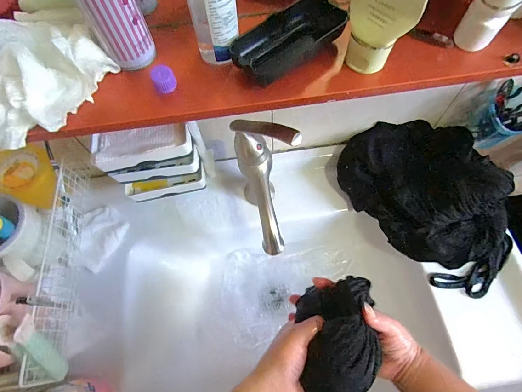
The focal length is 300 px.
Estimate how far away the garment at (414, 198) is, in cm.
48.8
